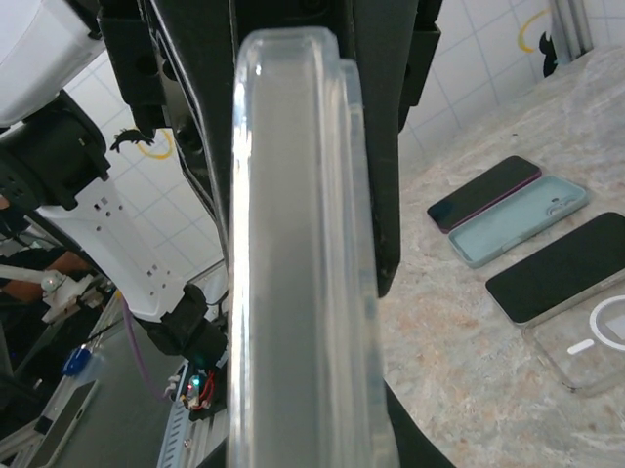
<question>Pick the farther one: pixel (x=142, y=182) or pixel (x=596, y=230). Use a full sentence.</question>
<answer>Comparing how far pixel (x=142, y=182) and pixel (x=596, y=230) are from the camera, the farther is pixel (x=142, y=182).</answer>
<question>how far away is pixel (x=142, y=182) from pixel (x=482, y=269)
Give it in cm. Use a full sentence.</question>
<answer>The direct distance between pixel (x=482, y=269) and pixel (x=142, y=182) works out to 65.5 cm.</answer>
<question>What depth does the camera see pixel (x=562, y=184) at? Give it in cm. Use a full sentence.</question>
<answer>From the lens, pixel (x=562, y=184) is about 45.4 cm away.</answer>
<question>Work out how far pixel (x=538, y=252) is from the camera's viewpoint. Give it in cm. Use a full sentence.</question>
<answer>The picture puts pixel (x=538, y=252) at a depth of 39.7 cm.</answer>
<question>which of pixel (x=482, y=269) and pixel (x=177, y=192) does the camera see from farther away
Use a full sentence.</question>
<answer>Of the pair pixel (x=482, y=269) and pixel (x=177, y=192), the one farther out is pixel (x=177, y=192).</answer>
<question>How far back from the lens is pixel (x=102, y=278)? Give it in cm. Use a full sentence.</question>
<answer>The camera sees pixel (x=102, y=278) at a depth of 131.8 cm.</answer>
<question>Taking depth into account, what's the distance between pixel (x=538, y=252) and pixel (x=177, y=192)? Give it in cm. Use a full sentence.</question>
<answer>The estimated distance from pixel (x=177, y=192) to pixel (x=538, y=252) is 65.9 cm.</answer>
